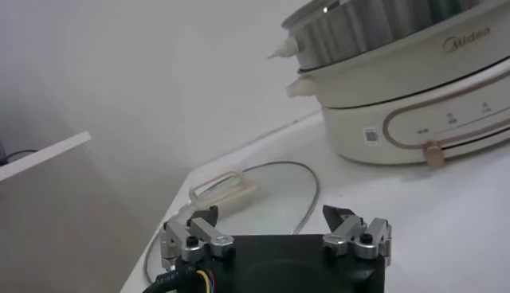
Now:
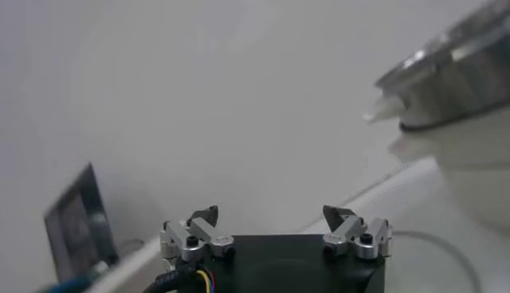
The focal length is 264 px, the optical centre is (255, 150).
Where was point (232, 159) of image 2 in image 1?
[153, 82]
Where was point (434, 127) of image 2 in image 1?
[318, 69]
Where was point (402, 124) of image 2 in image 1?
[302, 66]
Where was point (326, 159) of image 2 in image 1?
[246, 97]
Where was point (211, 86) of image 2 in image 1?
out of view
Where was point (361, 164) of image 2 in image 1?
[276, 107]
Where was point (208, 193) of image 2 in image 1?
[124, 114]
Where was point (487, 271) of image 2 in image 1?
[330, 187]
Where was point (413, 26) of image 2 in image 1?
out of view
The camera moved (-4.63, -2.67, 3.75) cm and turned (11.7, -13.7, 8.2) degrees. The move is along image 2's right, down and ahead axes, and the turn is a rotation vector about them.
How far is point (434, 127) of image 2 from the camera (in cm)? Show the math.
Same point in image 1: (318, 69)
Lens distortion: small
With the camera's turn undone = (318, 69) rotated by (-11.7, 13.7, -8.2) degrees = (376, 108)
Parallax in x = 376 - 434 = -58 px
Pixels from centre = 376 - 255 = 121 px
Depth = (focal length · move right - pixels from centre · move ahead) / parallax = (264 · (-4.63) - 121 · 3.75) / (-58) = (-1222.32 - 453.75) / (-58) = -1676.07 / (-58) = 28.9 cm
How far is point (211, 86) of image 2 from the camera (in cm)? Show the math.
Same point in image 1: out of view, so can't triangulate
Depth by eye ≈ 70.8 cm
